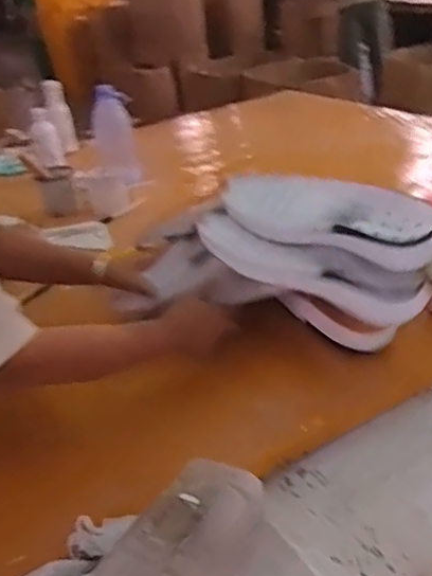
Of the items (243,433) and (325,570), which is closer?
(325,570)

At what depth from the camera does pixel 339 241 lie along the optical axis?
790 mm

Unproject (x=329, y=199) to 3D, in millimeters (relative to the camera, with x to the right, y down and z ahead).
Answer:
(145, -110, 827)

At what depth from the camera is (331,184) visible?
32.60 inches

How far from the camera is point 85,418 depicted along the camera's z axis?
0.80 metres

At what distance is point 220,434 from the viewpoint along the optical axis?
0.79 metres

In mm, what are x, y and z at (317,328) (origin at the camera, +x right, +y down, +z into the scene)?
(144, 58, 914)

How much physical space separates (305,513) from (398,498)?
4.13 inches

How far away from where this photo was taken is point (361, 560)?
633mm

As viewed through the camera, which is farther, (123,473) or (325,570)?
(123,473)

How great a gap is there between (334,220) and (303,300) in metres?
0.13

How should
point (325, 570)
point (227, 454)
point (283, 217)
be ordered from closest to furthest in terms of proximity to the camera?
point (325, 570)
point (227, 454)
point (283, 217)

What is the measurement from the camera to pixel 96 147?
189.4 cm

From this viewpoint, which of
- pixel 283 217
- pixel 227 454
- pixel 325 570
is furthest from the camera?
pixel 283 217

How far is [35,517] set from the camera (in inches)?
29.25

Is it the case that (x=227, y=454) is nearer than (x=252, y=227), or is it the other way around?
(x=227, y=454)

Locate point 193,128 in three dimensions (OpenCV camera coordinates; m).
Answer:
(-0.062, -0.480, 2.075)

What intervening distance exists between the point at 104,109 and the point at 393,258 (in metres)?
1.23

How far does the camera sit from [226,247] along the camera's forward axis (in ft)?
2.82

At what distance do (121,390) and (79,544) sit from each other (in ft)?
0.68

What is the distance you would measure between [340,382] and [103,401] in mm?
307

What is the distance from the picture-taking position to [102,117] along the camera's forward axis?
181.0 cm
